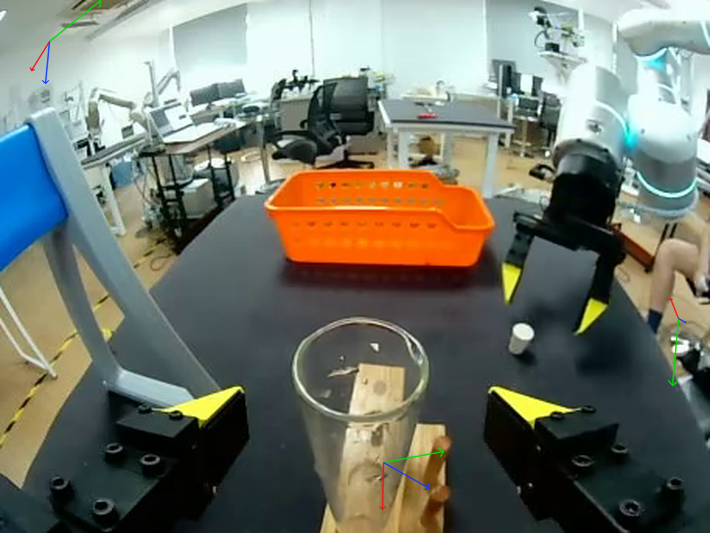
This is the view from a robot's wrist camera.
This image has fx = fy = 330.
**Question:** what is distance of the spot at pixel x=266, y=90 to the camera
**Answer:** ~4.74 m

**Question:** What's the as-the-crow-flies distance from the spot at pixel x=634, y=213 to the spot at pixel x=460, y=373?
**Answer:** ~3.39 m

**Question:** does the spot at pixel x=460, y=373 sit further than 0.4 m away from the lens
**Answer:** no

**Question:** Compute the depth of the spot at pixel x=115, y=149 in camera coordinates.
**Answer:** ~2.29 m

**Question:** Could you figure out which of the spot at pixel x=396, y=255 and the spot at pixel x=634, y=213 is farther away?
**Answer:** the spot at pixel x=634, y=213

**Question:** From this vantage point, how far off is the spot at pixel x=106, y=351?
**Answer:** ~0.25 m

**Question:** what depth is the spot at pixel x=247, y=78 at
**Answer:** ~4.64 m

